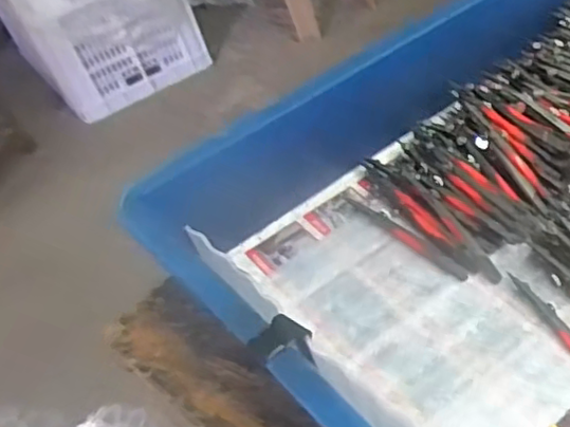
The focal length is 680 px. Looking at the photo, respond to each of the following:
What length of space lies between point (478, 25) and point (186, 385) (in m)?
0.327

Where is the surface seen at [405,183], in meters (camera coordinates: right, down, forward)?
(0.080, -0.020, 0.446)

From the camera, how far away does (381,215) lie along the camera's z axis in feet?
1.455

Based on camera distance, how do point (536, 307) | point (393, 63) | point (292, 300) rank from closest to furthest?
point (536, 307) → point (292, 300) → point (393, 63)

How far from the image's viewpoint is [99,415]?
55.9 centimetres

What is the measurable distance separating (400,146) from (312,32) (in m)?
1.325

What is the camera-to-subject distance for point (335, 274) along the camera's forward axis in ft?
1.388

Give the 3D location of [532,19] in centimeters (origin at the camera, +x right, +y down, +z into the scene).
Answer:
(19.7, -15.7, 52.8)

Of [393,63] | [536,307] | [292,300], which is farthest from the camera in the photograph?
[393,63]

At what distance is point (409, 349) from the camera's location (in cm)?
37.2

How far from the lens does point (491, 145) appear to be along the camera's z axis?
44.3 centimetres

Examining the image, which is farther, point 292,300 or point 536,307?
point 292,300

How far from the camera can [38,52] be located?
5.227 feet

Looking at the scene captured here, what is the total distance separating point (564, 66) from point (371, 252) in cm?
19.6

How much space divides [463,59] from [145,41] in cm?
116.2

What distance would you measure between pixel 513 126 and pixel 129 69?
50.93 inches

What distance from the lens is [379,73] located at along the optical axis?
47.5cm

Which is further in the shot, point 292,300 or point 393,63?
point 393,63

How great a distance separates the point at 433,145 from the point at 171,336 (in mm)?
207

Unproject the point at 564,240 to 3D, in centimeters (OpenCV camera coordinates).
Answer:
(16.3, 1.5, 37.8)

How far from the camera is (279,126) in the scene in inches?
17.50

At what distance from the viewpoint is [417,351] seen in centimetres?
36.9
